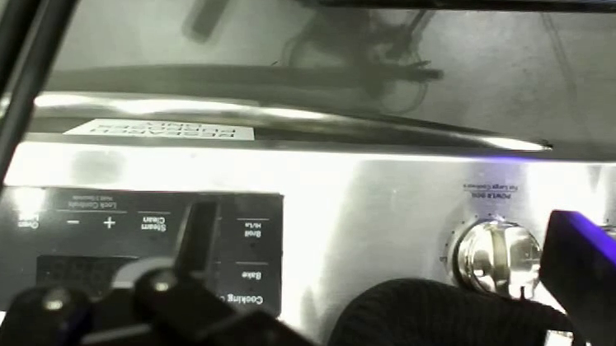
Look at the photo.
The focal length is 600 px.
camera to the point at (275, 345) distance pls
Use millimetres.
Its depth is about 90 mm.
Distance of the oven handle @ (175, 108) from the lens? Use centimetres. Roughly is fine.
48 cm.
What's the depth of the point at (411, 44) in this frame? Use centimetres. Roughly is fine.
It's about 126 cm away.
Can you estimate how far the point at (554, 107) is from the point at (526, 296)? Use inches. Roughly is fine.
Best guess: 41 in.
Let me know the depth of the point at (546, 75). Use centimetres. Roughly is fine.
Close to 130 cm.
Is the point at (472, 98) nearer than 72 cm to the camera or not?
no
